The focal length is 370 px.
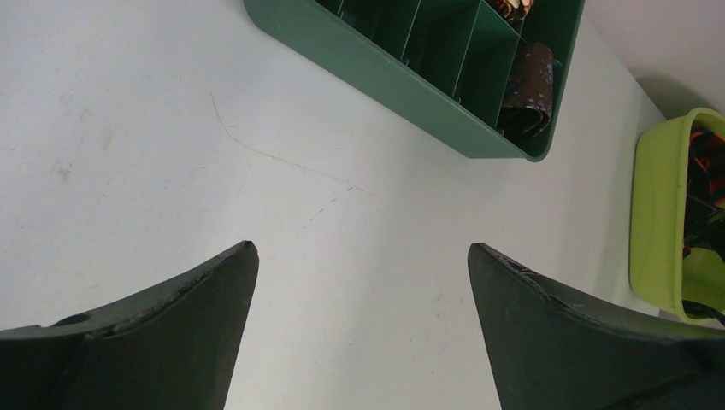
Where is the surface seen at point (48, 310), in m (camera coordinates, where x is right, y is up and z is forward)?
(-0.198, -0.065, 0.227)

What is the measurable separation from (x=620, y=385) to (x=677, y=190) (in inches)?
26.69

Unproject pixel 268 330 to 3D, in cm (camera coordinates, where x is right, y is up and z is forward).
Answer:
(-8.0, -10.3, 30.1)

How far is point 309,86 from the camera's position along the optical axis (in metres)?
0.316

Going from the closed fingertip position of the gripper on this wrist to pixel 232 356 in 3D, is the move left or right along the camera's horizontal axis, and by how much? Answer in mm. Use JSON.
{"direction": "left", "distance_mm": 42}

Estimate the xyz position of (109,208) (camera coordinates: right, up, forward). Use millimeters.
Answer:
(-170, -2, 243)

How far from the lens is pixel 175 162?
263mm

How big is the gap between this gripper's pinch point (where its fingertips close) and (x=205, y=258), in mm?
173

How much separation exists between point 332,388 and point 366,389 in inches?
1.52

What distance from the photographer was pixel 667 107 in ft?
2.277

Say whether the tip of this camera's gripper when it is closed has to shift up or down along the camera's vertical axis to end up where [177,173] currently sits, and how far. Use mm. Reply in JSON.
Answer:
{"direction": "up", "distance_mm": 41}

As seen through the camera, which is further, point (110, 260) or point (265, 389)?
point (265, 389)

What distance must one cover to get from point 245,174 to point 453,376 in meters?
0.320

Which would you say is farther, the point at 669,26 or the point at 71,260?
the point at 669,26

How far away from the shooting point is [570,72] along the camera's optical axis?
529mm

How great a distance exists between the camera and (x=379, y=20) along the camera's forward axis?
34.4cm

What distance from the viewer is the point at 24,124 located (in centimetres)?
21.9

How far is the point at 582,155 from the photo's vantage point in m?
0.551

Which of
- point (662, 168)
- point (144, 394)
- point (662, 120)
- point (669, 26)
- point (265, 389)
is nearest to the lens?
point (144, 394)

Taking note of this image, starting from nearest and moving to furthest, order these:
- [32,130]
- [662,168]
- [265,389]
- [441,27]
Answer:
[32,130], [265,389], [441,27], [662,168]

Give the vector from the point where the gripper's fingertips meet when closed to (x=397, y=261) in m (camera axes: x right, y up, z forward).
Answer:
(0.035, -0.039, 0.221)

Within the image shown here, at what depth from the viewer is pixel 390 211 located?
36.5cm

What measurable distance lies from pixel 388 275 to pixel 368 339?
6.4cm

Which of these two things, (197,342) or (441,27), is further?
(441,27)

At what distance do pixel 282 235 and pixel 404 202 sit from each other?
0.430 ft

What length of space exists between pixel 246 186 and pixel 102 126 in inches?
3.98

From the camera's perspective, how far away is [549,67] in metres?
0.352
